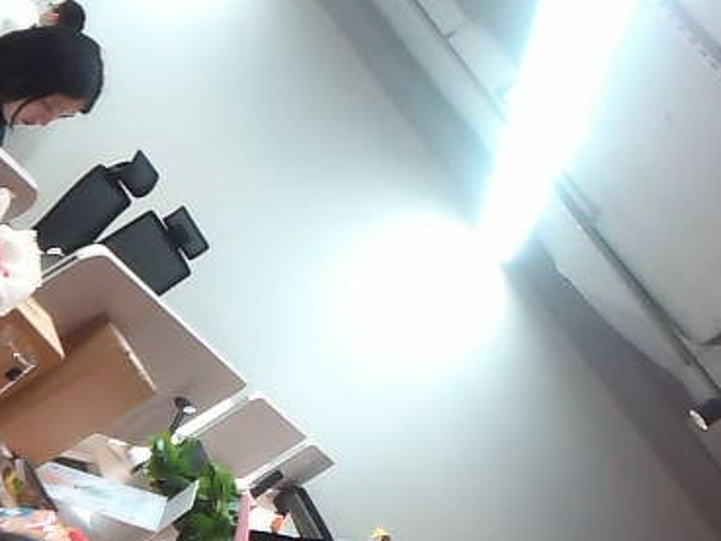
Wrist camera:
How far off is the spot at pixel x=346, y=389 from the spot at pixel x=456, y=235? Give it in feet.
4 feet
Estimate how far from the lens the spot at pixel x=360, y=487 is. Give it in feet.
16 feet
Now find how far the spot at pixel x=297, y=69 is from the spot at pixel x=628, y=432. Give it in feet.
10 feet
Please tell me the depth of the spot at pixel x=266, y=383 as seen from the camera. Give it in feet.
16 feet
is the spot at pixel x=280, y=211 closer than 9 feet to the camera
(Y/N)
N
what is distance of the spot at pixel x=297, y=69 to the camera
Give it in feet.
18 feet
